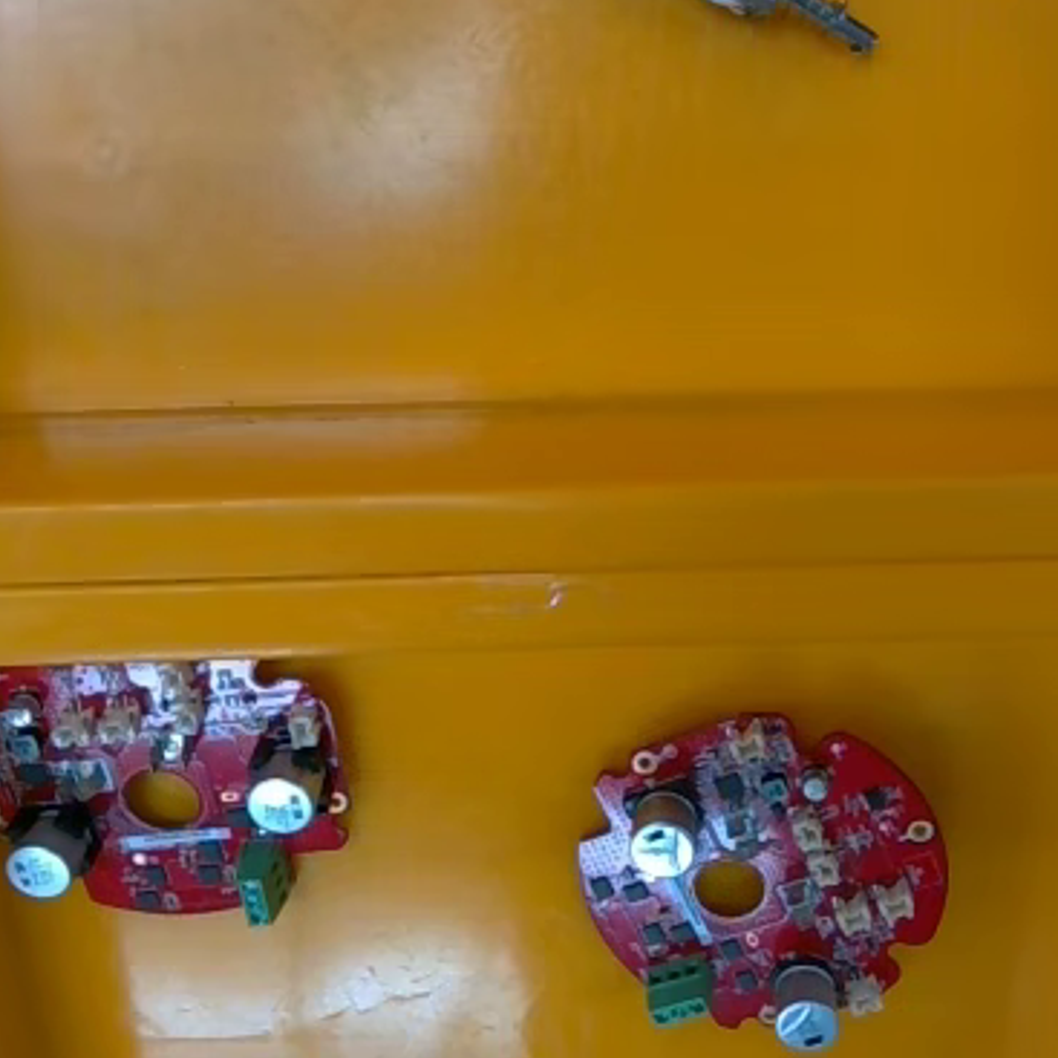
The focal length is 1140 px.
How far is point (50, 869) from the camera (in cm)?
26.8
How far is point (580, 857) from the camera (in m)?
0.290
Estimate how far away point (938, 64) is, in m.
0.233
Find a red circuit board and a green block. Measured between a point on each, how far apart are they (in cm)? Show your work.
Red circuit board: pixel (851, 869), depth ≈ 28.1 cm
Green block: pixel (676, 993), depth ≈ 29.5 cm
Offset in the image plane ≈ 5.5 cm
Depth offset = 29.5 − 28.1 = 1.4 cm
Total distance = √(offset in the image plane² + depth offset²) = √(5.5² + 1.4²) = 5.7 cm
